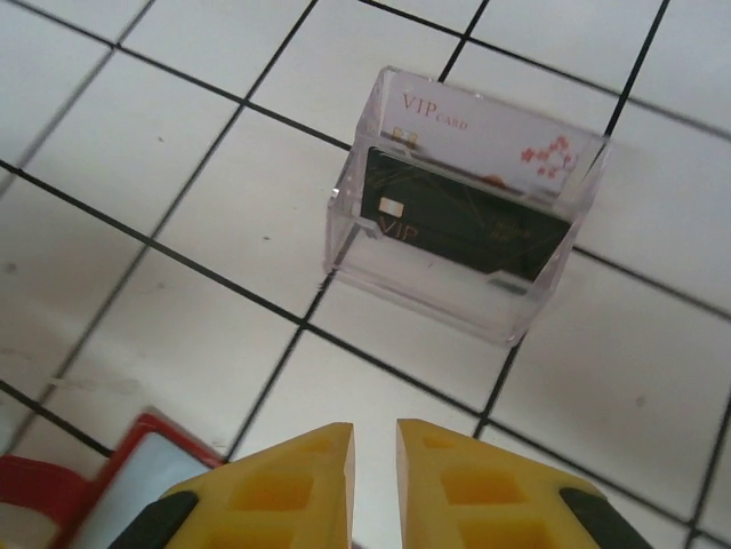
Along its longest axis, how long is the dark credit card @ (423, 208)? 9 cm
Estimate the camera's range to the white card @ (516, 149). 20 cm
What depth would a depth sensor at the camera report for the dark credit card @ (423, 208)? 21 cm
